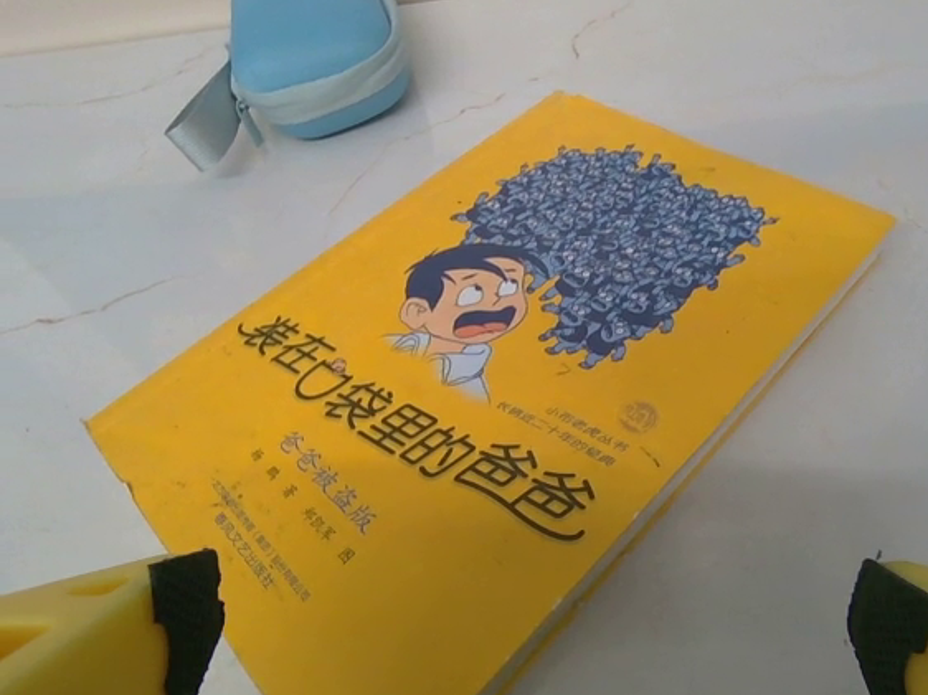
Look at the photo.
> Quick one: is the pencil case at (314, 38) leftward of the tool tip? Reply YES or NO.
YES
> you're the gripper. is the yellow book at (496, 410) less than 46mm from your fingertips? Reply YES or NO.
NO
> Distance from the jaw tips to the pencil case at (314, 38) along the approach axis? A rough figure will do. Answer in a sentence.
Depth-wise, along the approach, the pencil case at (314, 38) lies in front of the fingers by 9in.
